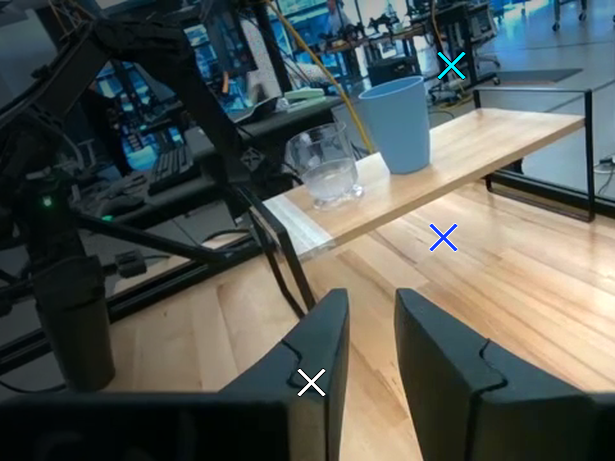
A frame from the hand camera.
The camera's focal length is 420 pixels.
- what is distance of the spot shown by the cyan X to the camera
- ~162.1 inches.
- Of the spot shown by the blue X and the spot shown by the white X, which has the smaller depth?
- The spot shown by the white X.
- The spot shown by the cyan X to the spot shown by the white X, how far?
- ~182.5 inches.
